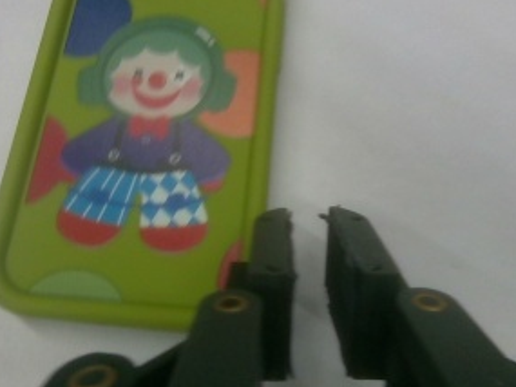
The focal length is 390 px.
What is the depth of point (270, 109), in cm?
12.1
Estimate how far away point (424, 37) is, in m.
0.14
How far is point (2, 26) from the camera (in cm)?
14.0
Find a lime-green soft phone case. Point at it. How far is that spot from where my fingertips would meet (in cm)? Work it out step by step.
Where the fingertips would meet: pixel (303, 243), depth: about 11.2 cm
Lime-green soft phone case: pixel (131, 201), depth: about 11.3 cm
Forward = object depth - fingertip depth = 11.3 - 11.2 = 0.1 cm
Right of the fingertips: about -4.9 cm
Down from the fingertips: about -1.2 cm
Straight-line distance = sqrt(forward^2 + right^2 + down^2) = sqrt(0.1^2 + (-4.9)^2 + (-1.2)^2) = 5.0 cm
